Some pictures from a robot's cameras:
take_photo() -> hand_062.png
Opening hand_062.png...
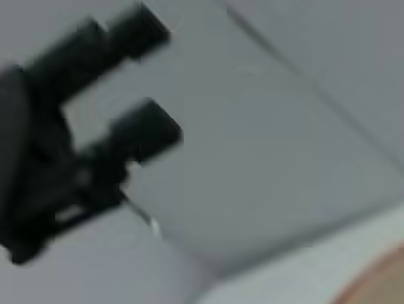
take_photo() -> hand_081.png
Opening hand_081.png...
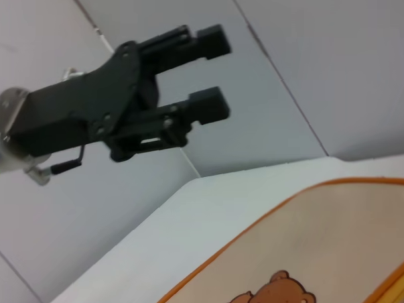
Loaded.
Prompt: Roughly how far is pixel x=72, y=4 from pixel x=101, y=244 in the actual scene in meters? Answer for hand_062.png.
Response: 0.317 metres

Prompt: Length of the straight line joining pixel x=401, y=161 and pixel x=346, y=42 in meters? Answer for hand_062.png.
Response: 0.117 metres

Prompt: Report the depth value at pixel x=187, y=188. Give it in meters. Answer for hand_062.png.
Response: 0.889 metres

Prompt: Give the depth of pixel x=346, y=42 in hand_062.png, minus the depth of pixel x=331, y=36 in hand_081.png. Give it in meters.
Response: 0.109 metres

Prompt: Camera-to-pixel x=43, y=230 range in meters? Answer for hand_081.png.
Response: 0.778 metres

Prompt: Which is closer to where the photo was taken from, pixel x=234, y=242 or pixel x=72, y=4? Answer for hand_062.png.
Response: Pixel x=72, y=4

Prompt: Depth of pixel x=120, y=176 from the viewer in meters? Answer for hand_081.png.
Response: 0.866 metres

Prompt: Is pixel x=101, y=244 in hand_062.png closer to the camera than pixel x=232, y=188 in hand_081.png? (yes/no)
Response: No

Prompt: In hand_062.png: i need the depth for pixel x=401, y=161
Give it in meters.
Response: 0.646 metres

